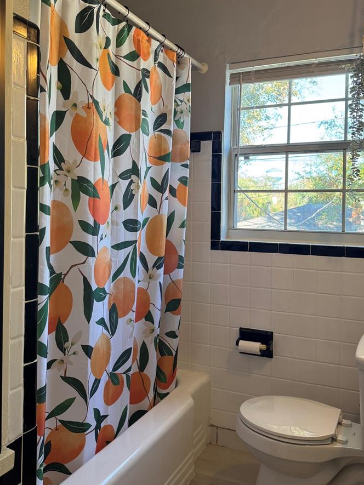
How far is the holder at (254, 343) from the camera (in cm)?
227.3
